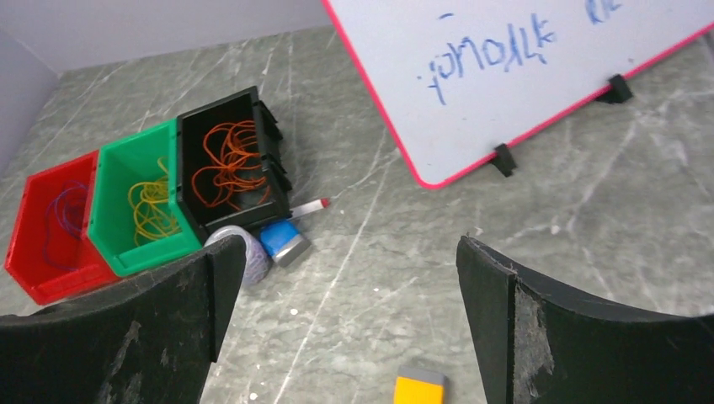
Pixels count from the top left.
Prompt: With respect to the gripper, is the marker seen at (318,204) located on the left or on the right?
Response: Left

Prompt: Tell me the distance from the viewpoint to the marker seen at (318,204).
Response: 18.1 in

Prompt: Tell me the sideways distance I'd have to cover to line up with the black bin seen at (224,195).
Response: 7.5 in to the left

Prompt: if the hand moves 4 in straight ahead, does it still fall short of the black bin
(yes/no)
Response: Yes

